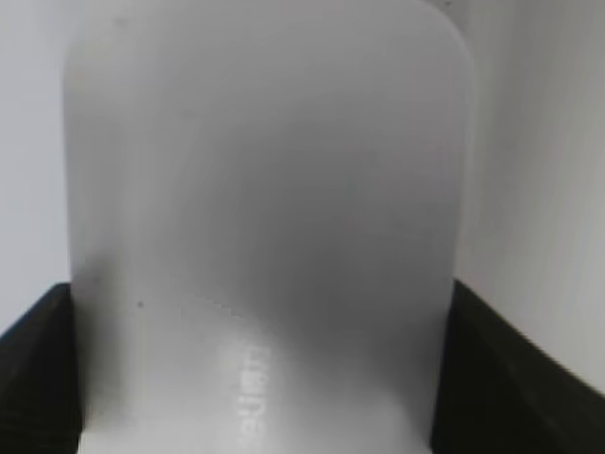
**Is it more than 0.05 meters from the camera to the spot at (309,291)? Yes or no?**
Yes.

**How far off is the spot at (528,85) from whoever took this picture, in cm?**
19.2 centimeters.

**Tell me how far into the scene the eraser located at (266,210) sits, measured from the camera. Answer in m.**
0.098 meters.

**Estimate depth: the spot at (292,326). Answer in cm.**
10.4 centimeters.

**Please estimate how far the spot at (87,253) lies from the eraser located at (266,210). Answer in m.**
0.029 meters.

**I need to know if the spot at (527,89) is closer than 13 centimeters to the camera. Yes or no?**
No.

